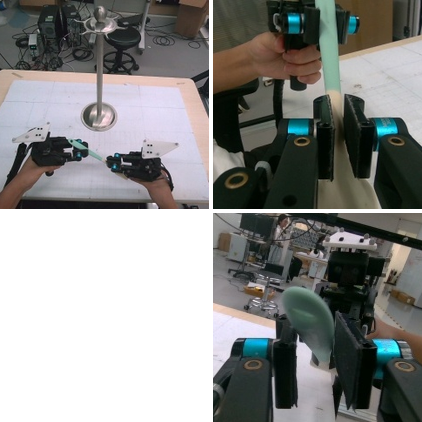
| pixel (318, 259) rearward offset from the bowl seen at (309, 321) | 3.1 meters |
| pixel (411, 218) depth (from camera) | 4.9 meters |
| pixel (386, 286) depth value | 5.8 meters |
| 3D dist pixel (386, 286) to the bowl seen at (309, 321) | 6.0 meters |
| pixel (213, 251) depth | 4.4 meters |
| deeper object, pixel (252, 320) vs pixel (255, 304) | pixel (255, 304) |
